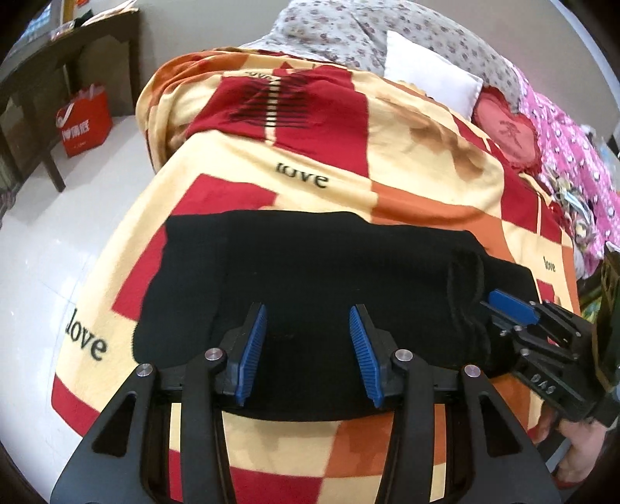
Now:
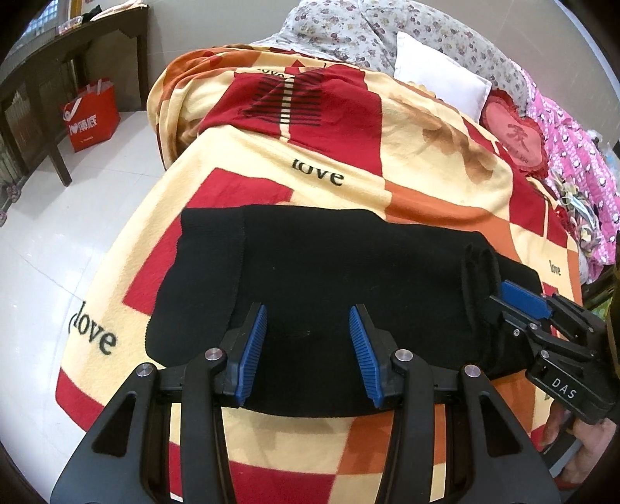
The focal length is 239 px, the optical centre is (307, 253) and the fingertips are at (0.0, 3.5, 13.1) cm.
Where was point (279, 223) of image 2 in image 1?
[263, 228]
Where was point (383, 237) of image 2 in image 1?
[370, 238]
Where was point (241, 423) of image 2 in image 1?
[236, 429]
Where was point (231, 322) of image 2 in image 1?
[213, 327]
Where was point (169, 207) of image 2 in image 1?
[155, 215]
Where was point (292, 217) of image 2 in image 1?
[276, 221]
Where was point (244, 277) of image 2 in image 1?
[227, 283]
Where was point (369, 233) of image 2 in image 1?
[355, 235]
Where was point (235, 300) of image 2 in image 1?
[219, 305]
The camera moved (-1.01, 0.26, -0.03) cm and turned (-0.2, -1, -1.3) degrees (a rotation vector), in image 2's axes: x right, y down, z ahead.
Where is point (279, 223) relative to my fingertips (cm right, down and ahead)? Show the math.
In image 1: (263, 228)
Lens distortion: too large to triangulate
Depth ≈ 16.9 cm
Right of the camera = (x - centre x) × depth / focal length = (279 - 307) × 16.9 / 239 = -2.0 cm
Down from the camera = (y - centre y) × depth / focal length = (223 - 253) × 16.9 / 239 = -2.1 cm
From the fingertips = (right, down, depth) - fingertips = (-2.0, -2.1, 16.9) - (0.0, 3.5, 13.1) = (-2.0, -5.6, 3.8) cm
If I closed now, would that point be between the fingertips? no
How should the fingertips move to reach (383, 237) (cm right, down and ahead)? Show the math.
In image 1: (370, 238)
Lens distortion: too large to triangulate
Depth ≈ 17.7 cm
Right of the camera ≈ 5.9 cm
Down from the camera ≈ -1.3 cm
From the fingertips = (right, down, depth) - fingertips = (5.9, -1.3, 17.7) - (0.0, 3.5, 13.1) = (5.9, -4.8, 4.6) cm
If I closed now, would that point be between the fingertips? no
